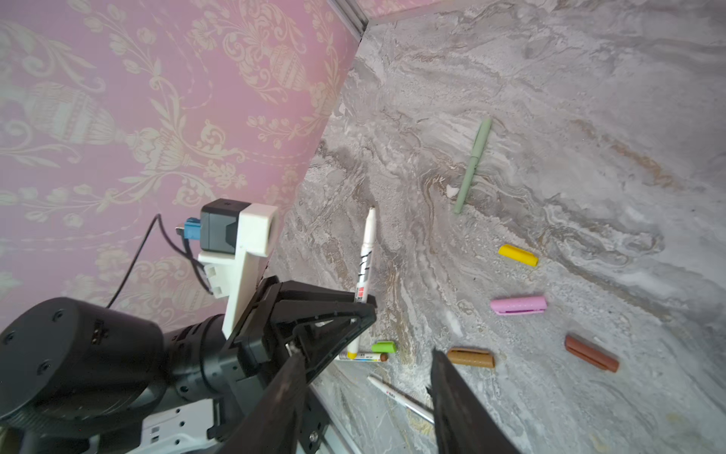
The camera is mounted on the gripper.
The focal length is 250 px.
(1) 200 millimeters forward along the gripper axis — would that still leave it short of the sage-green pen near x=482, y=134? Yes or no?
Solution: Yes.
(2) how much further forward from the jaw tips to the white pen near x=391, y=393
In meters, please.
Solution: Approx. 0.159 meters.
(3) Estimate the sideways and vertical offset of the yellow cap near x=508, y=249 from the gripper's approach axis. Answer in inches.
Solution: Right: 7.1 inches, down: 3.3 inches.
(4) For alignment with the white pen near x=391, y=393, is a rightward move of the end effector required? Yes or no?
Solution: Yes.
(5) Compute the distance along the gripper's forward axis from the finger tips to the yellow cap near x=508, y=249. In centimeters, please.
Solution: Approx. 20.4 centimeters.
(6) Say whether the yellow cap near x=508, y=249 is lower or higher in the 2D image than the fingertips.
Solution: Higher.
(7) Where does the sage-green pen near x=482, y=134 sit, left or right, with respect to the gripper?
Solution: Right.
